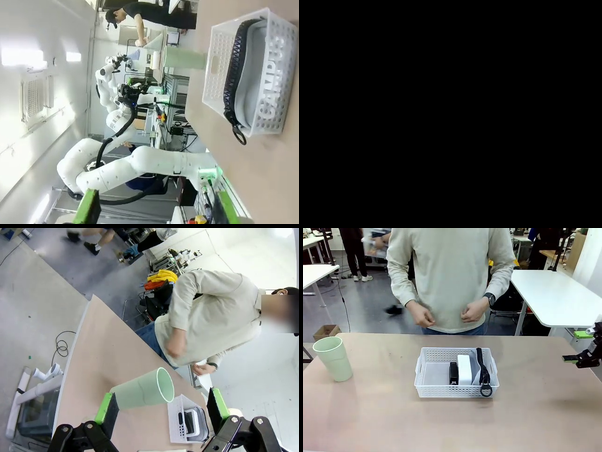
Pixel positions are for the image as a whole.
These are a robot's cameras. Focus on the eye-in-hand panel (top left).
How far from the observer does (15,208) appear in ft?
10.48

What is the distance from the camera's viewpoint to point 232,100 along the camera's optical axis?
0.36 metres

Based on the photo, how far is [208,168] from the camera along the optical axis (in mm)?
876

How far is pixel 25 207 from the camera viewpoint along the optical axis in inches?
137.69

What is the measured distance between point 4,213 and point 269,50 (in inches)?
161.33

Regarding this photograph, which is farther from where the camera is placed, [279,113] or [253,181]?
[253,181]

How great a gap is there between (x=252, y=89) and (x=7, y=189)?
3936 mm

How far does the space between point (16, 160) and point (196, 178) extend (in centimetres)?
356.9

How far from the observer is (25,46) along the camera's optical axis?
3.37 meters

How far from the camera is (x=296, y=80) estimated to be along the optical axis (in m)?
0.33

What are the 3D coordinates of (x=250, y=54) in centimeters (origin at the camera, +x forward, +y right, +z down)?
(34.4, 17.5, -10.2)

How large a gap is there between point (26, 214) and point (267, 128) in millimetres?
4568

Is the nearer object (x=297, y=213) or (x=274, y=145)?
(x=297, y=213)

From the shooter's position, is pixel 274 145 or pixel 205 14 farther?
pixel 205 14

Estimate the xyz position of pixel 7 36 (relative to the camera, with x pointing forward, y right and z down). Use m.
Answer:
(2.863, -2.241, -1.266)

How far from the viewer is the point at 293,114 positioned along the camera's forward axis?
342 millimetres

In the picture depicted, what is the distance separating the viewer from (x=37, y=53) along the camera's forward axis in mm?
3770
